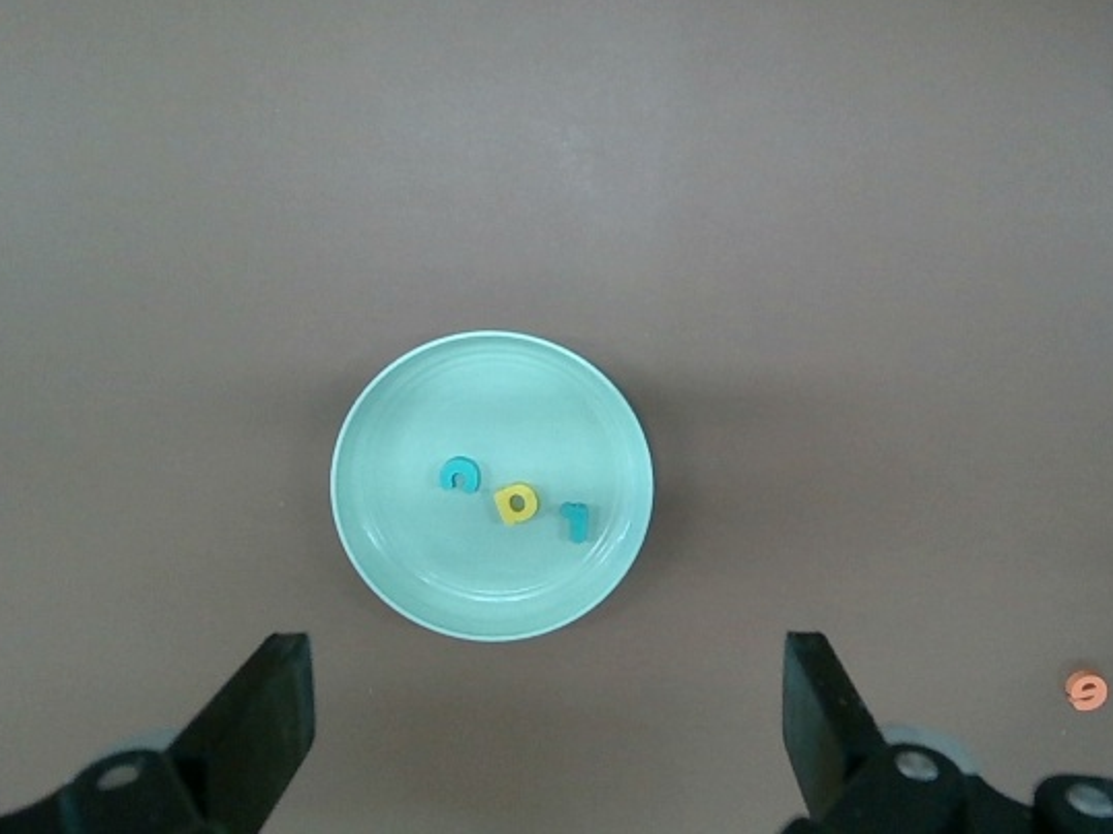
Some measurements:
true width of the plate at (509,401): 19.7 cm
